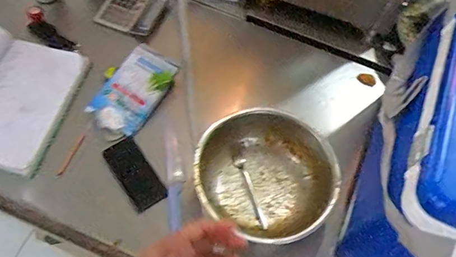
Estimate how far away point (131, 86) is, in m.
0.885
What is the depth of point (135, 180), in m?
0.861
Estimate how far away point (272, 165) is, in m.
0.768
